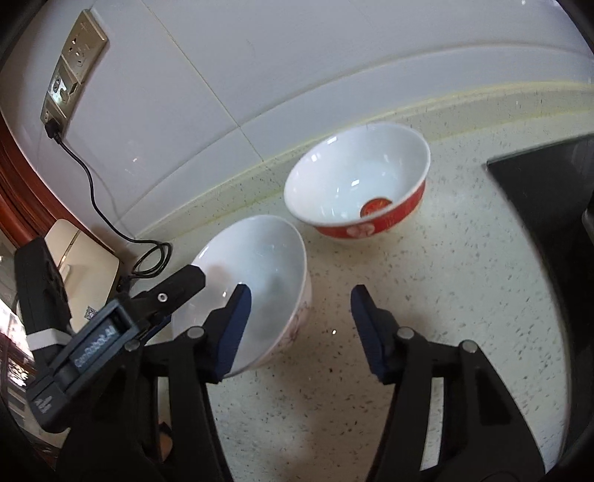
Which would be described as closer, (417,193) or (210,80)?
(417,193)

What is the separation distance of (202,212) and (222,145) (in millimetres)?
123

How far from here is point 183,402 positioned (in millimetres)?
43

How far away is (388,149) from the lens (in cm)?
17.9

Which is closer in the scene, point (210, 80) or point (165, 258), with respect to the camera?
point (210, 80)

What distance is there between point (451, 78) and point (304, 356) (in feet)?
1.00

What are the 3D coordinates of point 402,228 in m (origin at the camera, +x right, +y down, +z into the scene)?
(0.087, -0.004, 0.182)

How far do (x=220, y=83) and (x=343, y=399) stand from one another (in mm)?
303

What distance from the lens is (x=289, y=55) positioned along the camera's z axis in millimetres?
174

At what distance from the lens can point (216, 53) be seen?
0.553ft

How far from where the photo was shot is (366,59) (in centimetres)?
17.1

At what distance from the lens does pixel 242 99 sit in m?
0.21

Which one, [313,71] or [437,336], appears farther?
[313,71]

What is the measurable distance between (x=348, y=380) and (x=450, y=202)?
0.17 metres

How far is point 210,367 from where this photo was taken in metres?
0.06

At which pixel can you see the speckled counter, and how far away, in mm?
(446, 297), 131 mm

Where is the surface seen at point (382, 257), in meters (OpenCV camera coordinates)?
(0.066, 0.019, 0.176)

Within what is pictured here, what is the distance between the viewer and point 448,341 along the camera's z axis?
0.371ft
